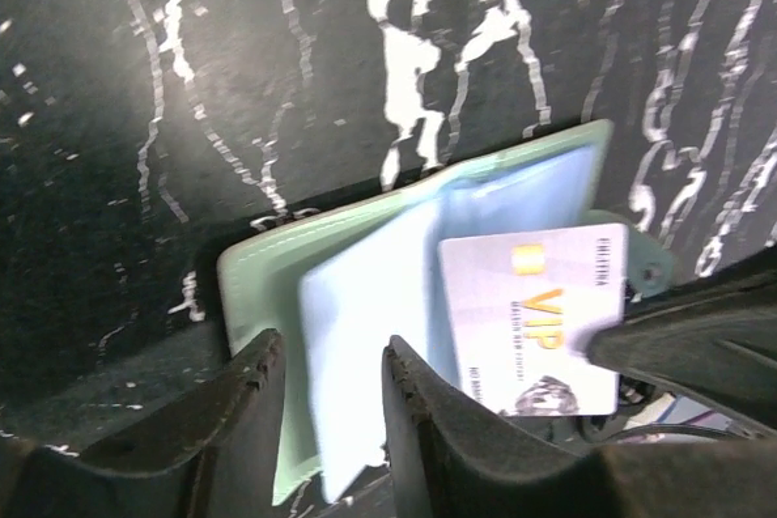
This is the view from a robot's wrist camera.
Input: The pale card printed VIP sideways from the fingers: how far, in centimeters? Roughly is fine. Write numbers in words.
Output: Right seven centimetres.
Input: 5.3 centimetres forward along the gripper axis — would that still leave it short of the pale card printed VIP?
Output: No.
